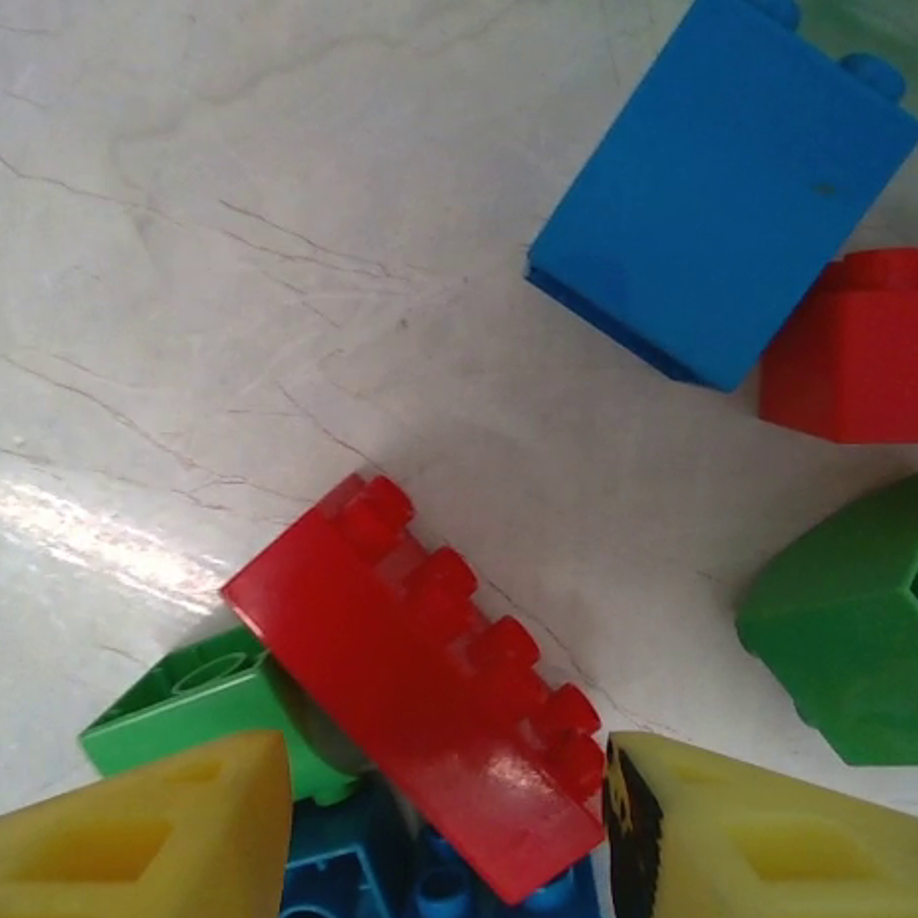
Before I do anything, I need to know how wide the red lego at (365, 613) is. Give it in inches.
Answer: 1.2 inches
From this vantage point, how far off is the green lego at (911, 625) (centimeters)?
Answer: 10.2 centimeters
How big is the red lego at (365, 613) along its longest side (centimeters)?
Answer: 6.4 centimeters
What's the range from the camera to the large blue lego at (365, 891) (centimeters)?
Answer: 12.2 centimeters
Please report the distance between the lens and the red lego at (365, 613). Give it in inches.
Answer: 4.3 inches
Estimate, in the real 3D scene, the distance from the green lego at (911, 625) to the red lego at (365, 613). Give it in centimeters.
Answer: 7.3 centimeters
